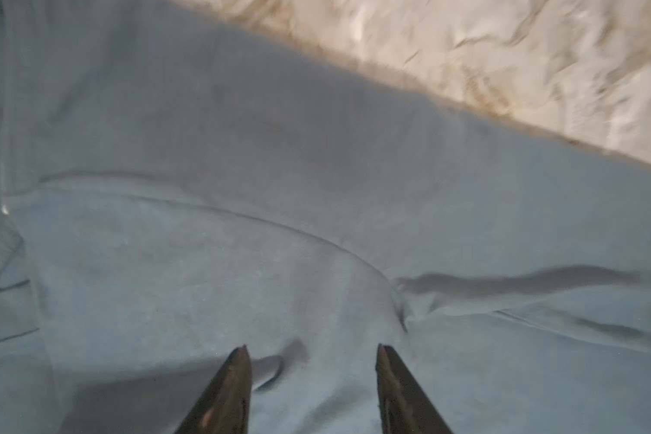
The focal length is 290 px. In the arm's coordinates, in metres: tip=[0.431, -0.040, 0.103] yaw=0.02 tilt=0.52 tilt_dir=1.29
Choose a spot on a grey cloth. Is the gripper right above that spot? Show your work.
Grey cloth: at (236, 196)
Going straight down, the gripper lands at: (289, 292)
Error right in the image ~ -0.031 m
Error up in the image ~ 0.055 m
Image right, in the arm's axes = (cos(yaw), sin(yaw)) = (cos(0.02), sin(0.02)) = (1.000, 0.020)
Image up, in the arm's axes = (-sin(yaw), cos(yaw)) = (-0.020, 1.000)
Move = error right * image right + error up * image up = -0.031 * (1.000, 0.020) + 0.055 * (-0.020, 1.000) = (-0.032, 0.054) m
New position = tip + move = (0.431, -0.040) + (-0.032, 0.054) = (0.399, 0.014) m
Distance to move = sqrt((-0.032)**2 + 0.054**2) = 0.063 m
Lined up (within 0.02 m)? 0.063 >= 0.02, so no
